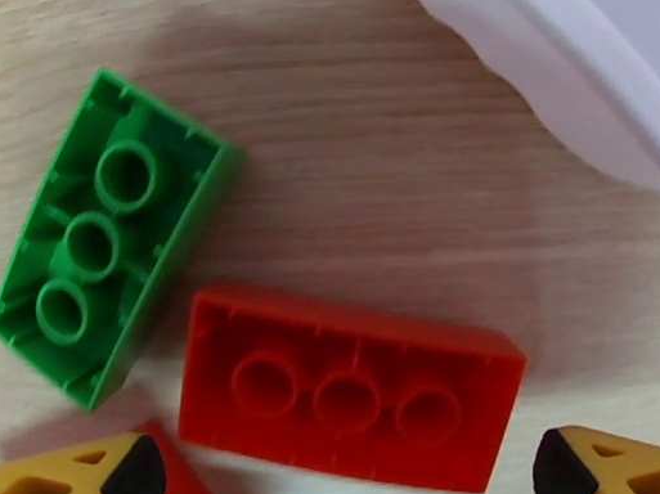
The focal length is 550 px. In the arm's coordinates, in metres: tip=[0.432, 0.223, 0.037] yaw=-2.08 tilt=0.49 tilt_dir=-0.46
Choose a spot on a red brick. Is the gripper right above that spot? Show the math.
Red brick: pixel (350, 390)
Spot straight below the gripper: (353, 450)
Gap right in the image ≈ -0.001 m
Gap up in the image ≈ 0.012 m
Image right, in the arm's axes = (cos(yaw), sin(yaw)) = (cos(-2.08), sin(-2.08)) = (-0.487, -0.873)
Image up, in the arm's axes = (-sin(yaw), cos(yaw)) = (0.873, -0.487)
Move = gap right * image right + gap up * image up = -0.001 * (-0.487, -0.873) + 0.012 * (0.873, -0.487) = (0.011, -0.005) m
New position = tip + move = (0.432, 0.223) + (0.011, -0.005) = (0.443, 0.218) m
Length of the move = sqrt(0.011^2 + (-0.005)^2) = 0.012 m
Lined up (within 0.02 m)? 0.012 < 0.02, so yes
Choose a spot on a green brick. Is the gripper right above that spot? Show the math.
Green brick: pixel (113, 236)
Spot straight below the gripper: (353, 450)
Gap right in the image ≈ -0.045 m
Gap up in the image ≈ 0.042 m
Image right, in the arm's axes = (cos(yaw), sin(yaw)) = (cos(-2.08), sin(-2.08)) = (-0.487, -0.873)
Image up, in the arm's axes = (-sin(yaw), cos(yaw)) = (0.873, -0.487)
Move = gap right * image right + gap up * image up = -0.045 * (-0.487, -0.873) + 0.042 * (0.873, -0.487) = (0.059, 0.019) m
New position = tip + move = (0.432, 0.223) + (0.059, 0.019) = (0.491, 0.242) m
Length of the move = sqrt(0.059^2 + 0.019^2) = 0.062 m
Lined up (within 0.02 m)? 0.062 >= 0.02, so no
